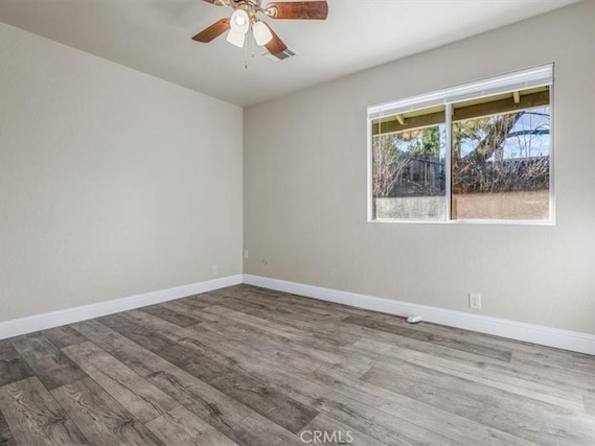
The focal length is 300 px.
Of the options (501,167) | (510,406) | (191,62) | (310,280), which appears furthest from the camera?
(310,280)

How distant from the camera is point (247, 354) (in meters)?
2.34

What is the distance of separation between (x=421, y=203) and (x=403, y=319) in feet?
4.00

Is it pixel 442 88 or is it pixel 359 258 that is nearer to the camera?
pixel 442 88

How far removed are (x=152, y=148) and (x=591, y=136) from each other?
4245 millimetres

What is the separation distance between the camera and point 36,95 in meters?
2.87

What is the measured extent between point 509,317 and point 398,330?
37.1 inches

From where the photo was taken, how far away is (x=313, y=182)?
12.8ft

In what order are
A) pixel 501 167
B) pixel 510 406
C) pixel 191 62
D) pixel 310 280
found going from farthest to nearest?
pixel 310 280, pixel 191 62, pixel 501 167, pixel 510 406

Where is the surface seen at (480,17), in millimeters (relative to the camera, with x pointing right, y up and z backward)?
(1501, 1686, -2382)

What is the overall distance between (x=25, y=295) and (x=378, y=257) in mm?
3408

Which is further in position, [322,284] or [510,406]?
[322,284]

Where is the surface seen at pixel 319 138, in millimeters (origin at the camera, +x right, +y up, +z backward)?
(288, 1081, -3805)

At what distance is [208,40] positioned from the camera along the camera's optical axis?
91.3 inches

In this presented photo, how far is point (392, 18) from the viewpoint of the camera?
2.43 m

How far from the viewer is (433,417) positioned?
1561 millimetres

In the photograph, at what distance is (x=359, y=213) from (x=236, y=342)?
190 centimetres

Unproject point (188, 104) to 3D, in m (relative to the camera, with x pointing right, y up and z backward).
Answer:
(-1.43, 1.56, -4.03)

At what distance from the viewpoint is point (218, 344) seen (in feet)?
8.34

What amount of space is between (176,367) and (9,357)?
4.33 feet

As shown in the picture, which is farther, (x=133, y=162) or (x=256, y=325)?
(x=133, y=162)

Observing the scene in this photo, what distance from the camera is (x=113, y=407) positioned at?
173cm

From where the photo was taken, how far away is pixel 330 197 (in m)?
3.73
